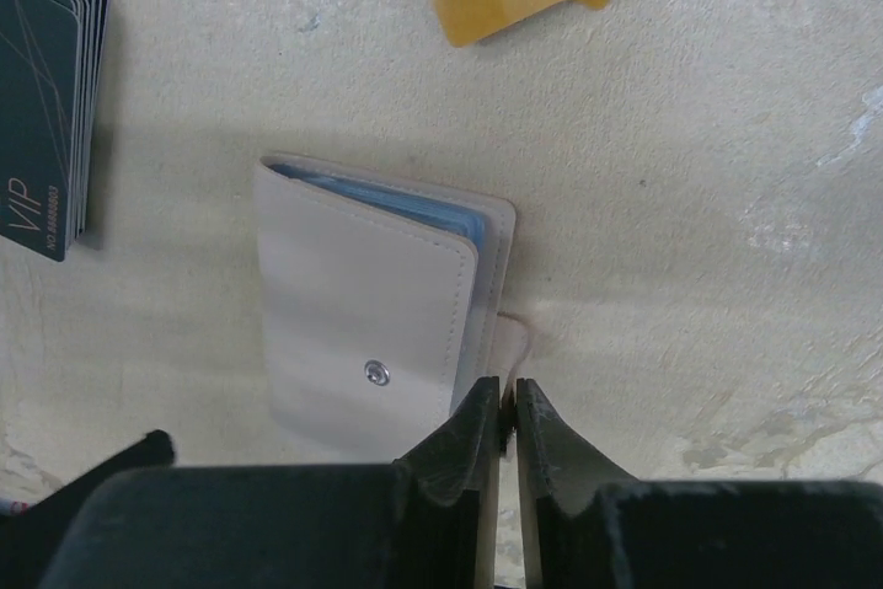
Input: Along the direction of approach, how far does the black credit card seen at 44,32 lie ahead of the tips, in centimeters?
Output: about 6.9 centimeters
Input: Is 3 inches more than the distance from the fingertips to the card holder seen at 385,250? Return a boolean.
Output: true
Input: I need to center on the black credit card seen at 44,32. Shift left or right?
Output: left
